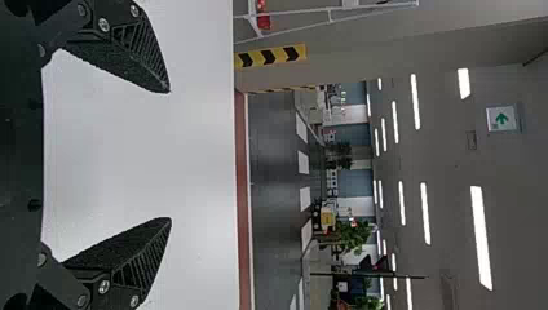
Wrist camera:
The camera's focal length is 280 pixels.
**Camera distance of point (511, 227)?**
113.1 inches

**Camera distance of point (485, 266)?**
134.2 inches

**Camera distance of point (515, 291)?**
113.4 inches

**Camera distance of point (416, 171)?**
252.9 inches

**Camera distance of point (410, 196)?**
285.1 inches

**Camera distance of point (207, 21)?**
20.5 inches

